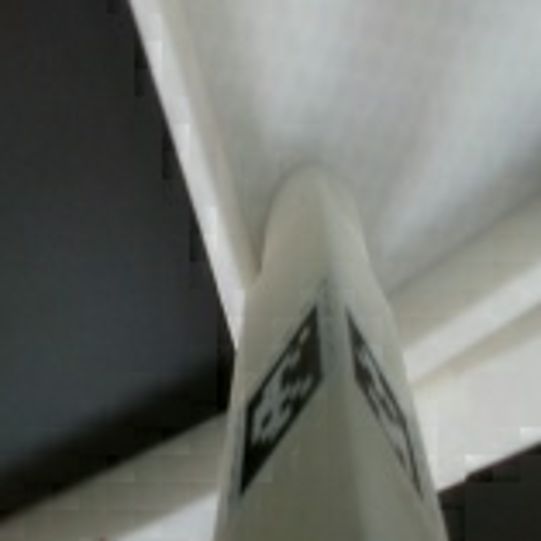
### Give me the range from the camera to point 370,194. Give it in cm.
about 18.0 cm

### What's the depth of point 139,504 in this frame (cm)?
about 18.6 cm

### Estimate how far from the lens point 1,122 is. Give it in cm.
about 18.2 cm

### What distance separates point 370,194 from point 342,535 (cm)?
about 12.1 cm

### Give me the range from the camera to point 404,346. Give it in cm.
about 16.6 cm

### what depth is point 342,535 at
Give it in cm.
about 6.6 cm

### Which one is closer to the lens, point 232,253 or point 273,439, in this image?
point 273,439

